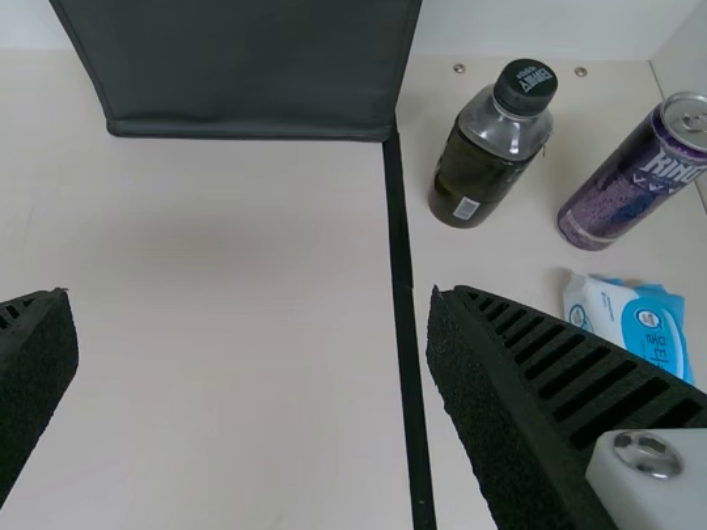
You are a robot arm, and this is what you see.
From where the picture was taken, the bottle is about 402 millimeters away.
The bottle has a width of 69 millimeters.
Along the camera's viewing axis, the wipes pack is 422 millimeters out.
